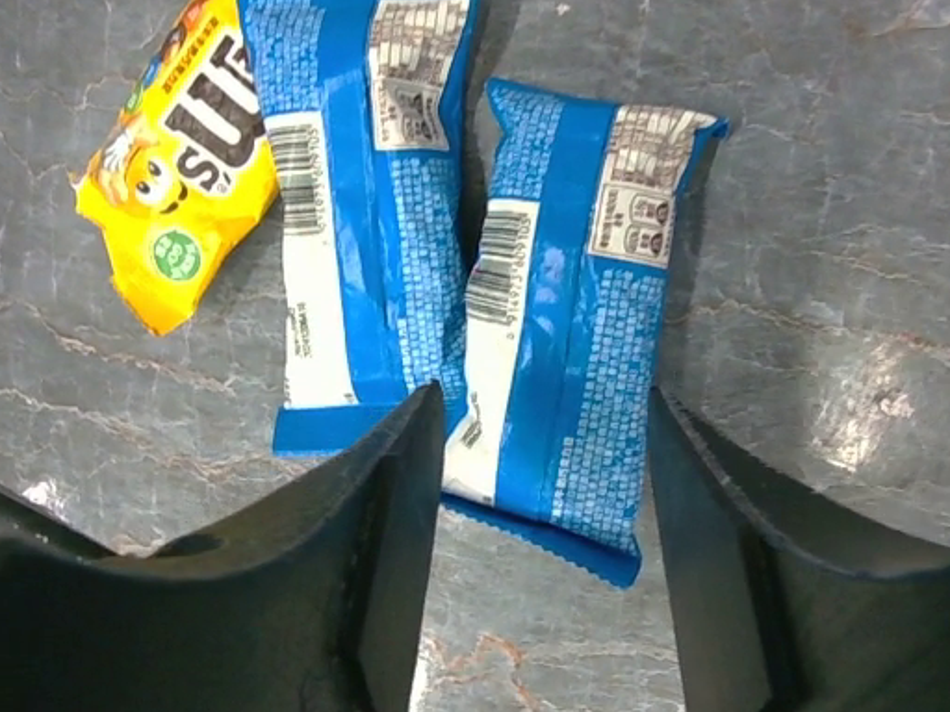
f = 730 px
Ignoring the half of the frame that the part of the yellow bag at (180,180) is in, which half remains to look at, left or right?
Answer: Right.
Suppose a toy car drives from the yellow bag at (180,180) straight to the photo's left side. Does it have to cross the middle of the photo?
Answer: No.
